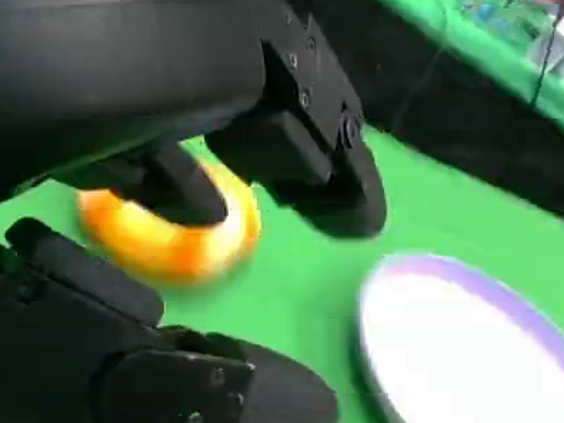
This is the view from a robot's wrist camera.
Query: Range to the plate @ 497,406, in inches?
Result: The depth is 13.8 in.
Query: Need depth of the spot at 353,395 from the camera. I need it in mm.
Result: I'd estimate 304 mm.
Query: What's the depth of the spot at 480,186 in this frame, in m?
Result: The spot at 480,186 sits about 0.648 m away.
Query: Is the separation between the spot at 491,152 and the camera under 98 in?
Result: yes
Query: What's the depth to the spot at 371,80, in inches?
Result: The spot at 371,80 sits about 37.3 in away.
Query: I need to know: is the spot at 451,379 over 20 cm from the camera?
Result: yes
